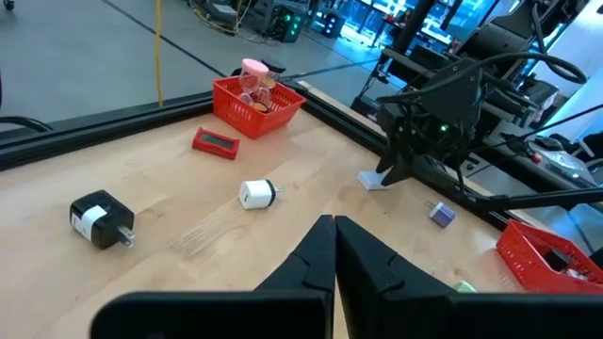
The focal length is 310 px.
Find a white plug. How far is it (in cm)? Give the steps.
Pixel: (254, 194)
Endpoints: (238, 195), (275, 193)
Span in the image = sqrt((275 - 238)**2 + (195 - 193)**2) = 37 px
Real span ~ 4.5 cm
Depth = focal length * real span / span in the image = 310 * 4.5 / 37 = 37.7 cm
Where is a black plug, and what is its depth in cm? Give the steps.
Pixel: (100, 218)
Endpoints: (75, 200), (132, 242)
Span in the image = sqrt((132 - 75)**2 + (242 - 200)**2) = 71 px
Real span ~ 5.8 cm
Depth = focal length * real span / span in the image = 310 * 5.8 / 71 = 25.3 cm
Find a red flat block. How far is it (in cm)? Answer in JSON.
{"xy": [216, 141], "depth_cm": 43.6}
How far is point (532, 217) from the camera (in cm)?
67.6
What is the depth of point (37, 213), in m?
0.263
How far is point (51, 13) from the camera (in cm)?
240.1
